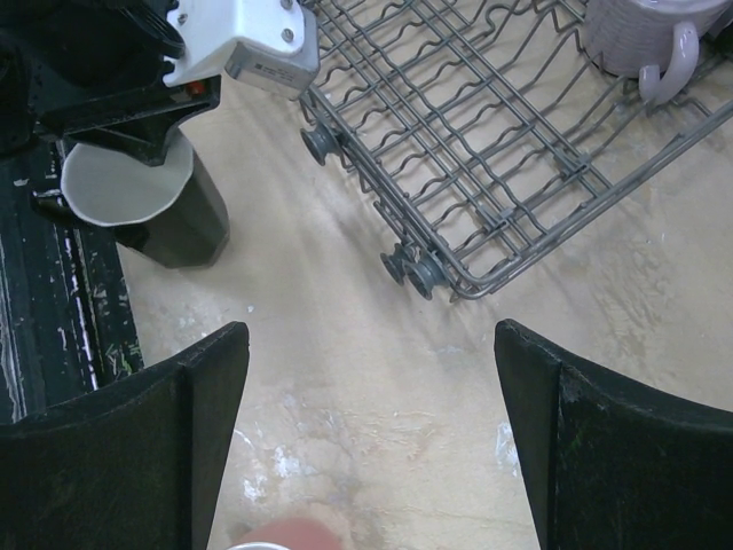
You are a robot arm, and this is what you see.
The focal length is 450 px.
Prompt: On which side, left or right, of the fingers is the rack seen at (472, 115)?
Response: Right, I think.

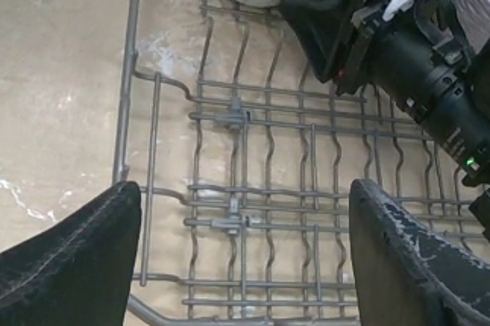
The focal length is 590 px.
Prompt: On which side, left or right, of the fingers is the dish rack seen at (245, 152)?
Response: Left, I think.

